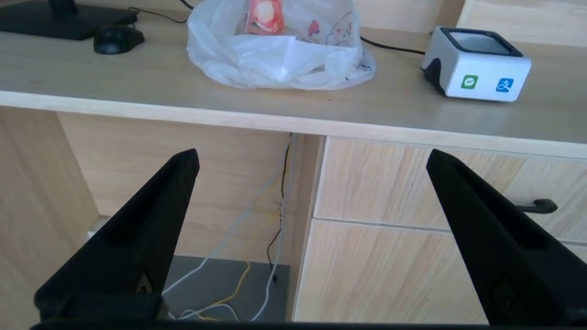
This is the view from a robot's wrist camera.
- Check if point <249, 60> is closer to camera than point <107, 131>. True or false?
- true
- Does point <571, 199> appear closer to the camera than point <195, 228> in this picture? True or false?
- true
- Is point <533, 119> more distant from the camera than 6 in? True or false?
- true
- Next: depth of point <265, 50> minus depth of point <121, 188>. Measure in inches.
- about -29.7 in
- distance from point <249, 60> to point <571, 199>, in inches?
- about 16.4 in
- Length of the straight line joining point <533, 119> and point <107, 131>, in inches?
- about 39.1 in
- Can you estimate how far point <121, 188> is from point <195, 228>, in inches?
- about 11.5 in
